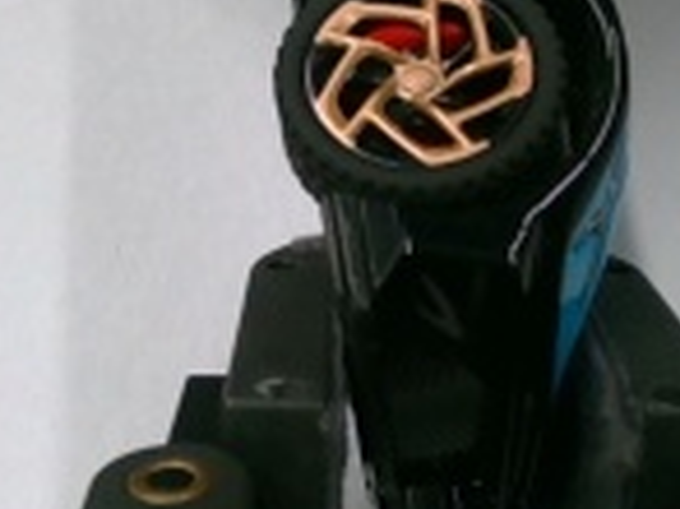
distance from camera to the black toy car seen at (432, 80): 0.07m
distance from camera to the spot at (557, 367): 0.08m
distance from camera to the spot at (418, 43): 0.07m
